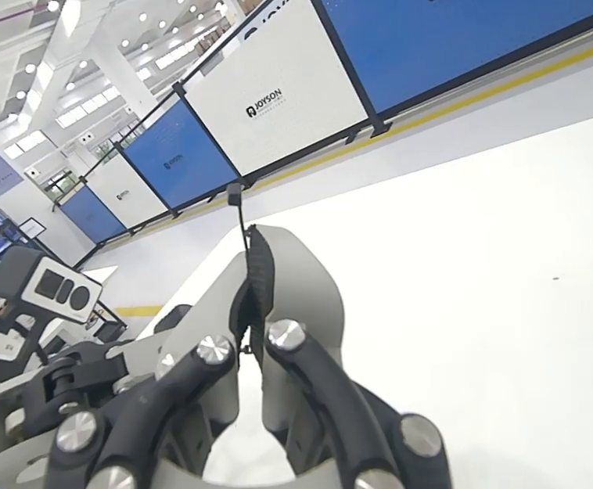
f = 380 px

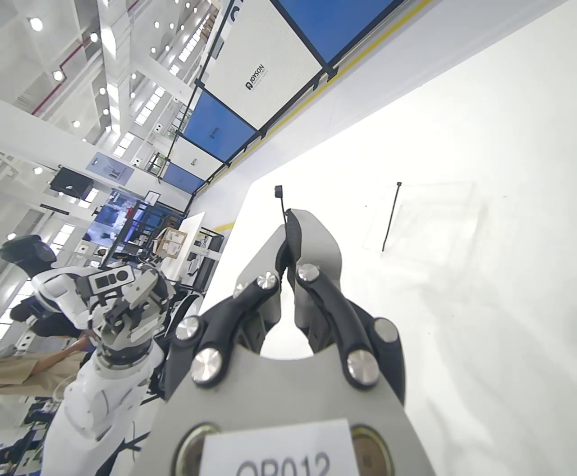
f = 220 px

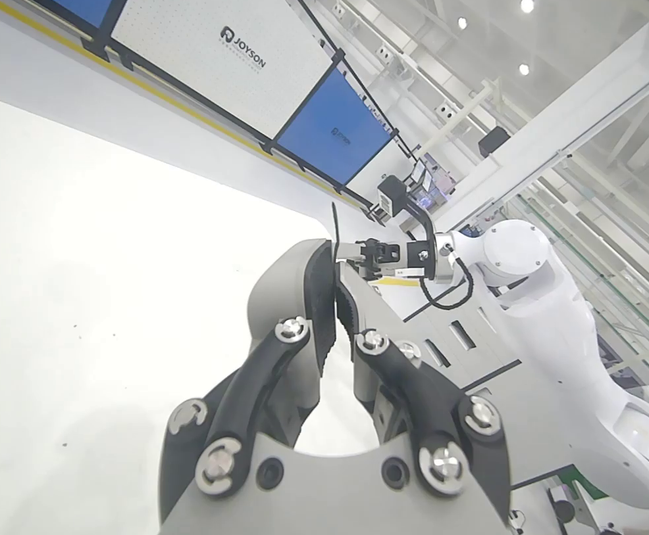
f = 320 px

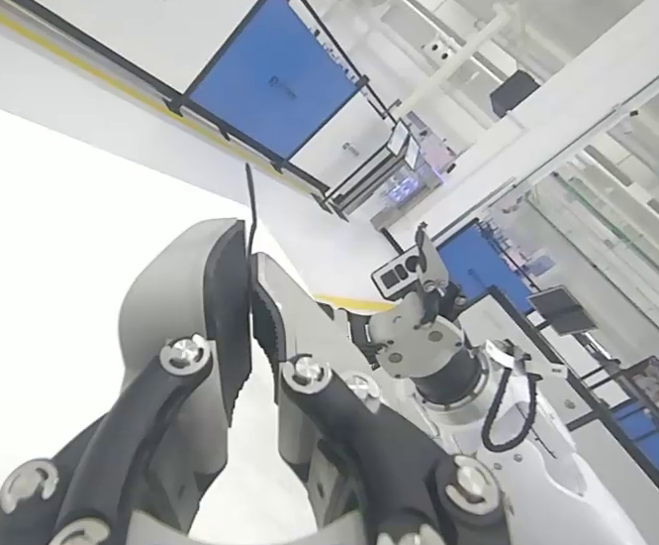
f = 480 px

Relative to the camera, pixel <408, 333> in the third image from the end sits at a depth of 0.22 metres.
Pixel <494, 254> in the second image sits 0.19 metres from the camera.
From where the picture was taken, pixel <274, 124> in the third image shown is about 2.40 metres away.
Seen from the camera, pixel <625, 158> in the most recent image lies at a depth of 4.98 metres.
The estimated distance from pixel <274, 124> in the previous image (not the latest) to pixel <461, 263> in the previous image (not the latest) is 2.41 metres.
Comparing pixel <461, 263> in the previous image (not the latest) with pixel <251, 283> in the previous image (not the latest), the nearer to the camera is pixel <461, 263> in the previous image (not the latest).
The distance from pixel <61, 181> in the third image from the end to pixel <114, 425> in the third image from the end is 6.32 metres.
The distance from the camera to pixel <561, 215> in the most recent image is 5.18 metres.
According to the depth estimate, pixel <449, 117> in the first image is 2.02 metres from the camera.
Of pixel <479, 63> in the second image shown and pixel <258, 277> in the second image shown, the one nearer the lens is pixel <258, 277> in the second image shown.
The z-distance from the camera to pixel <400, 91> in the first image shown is 2.30 metres.
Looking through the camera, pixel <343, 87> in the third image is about 2.32 metres away.
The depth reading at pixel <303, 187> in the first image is 2.44 metres.
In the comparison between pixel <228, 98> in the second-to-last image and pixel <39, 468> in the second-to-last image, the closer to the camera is pixel <39, 468> in the second-to-last image.
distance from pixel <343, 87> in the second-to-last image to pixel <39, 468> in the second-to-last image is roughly 2.66 metres
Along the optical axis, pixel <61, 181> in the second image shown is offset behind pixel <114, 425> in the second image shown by 4.01 metres.
